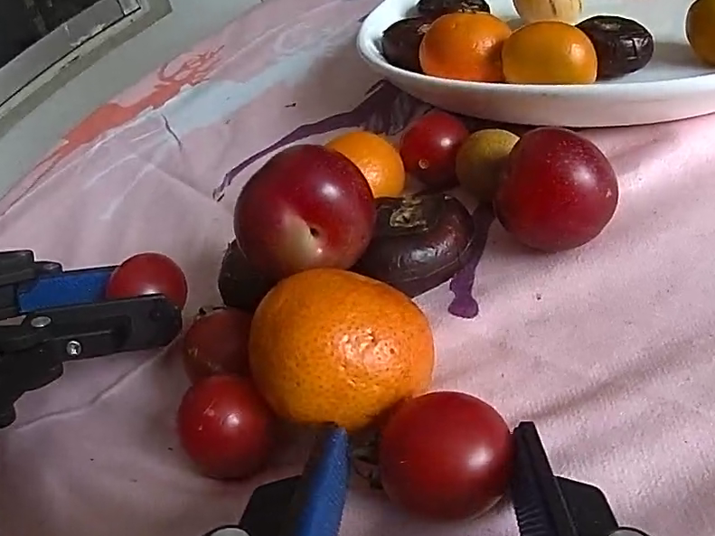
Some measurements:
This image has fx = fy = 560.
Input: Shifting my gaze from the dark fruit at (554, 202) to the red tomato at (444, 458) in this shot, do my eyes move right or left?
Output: left
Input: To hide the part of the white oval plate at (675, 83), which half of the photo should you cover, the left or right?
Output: right
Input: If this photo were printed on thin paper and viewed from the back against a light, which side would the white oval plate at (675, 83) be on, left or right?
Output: left
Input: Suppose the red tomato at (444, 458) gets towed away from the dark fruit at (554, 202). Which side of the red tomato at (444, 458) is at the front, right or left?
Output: left
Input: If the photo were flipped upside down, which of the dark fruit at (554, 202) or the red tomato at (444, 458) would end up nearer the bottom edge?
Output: the dark fruit
